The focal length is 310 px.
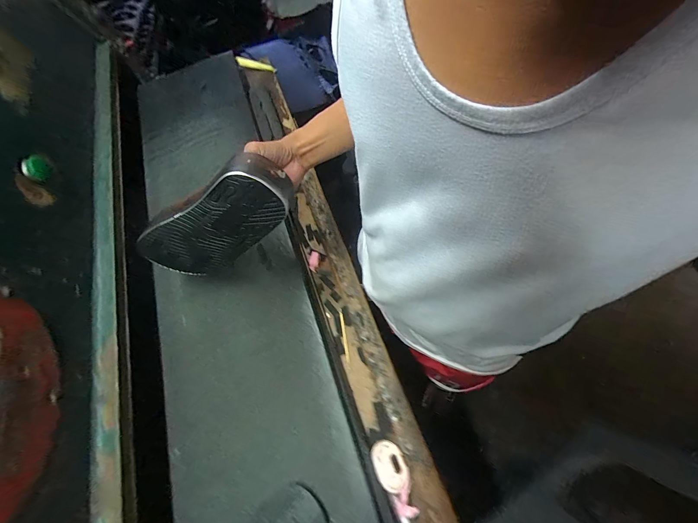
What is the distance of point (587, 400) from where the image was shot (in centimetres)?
38.2

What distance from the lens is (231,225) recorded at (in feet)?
1.256

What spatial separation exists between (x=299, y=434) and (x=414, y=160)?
39.5cm

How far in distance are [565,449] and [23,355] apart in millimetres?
620

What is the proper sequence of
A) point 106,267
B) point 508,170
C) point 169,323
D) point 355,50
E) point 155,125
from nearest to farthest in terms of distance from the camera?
point 508,170, point 355,50, point 106,267, point 169,323, point 155,125

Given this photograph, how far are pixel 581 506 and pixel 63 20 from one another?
3.599ft

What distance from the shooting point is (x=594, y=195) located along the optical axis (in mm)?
155

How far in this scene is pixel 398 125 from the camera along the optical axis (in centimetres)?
22.5

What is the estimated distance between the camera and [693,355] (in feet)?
1.029

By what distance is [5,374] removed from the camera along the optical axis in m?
0.307

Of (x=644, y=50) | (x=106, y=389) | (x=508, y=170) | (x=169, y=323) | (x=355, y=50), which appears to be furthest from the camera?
(x=169, y=323)

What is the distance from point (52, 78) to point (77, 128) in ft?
0.262

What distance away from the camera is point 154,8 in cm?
144.6

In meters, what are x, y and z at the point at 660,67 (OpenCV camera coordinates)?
(0.121, -0.075, 0.119)

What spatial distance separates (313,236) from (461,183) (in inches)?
16.96

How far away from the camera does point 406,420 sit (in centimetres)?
43.6

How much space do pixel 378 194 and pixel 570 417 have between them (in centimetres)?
37.2

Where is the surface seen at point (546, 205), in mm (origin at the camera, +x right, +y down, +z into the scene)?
(112, -32, 174)

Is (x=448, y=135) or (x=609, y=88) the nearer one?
(x=609, y=88)

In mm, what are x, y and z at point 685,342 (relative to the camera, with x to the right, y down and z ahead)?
(355, 86, 323)

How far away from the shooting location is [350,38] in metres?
0.224

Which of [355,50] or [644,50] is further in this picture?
[355,50]

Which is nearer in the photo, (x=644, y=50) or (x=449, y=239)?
(x=644, y=50)
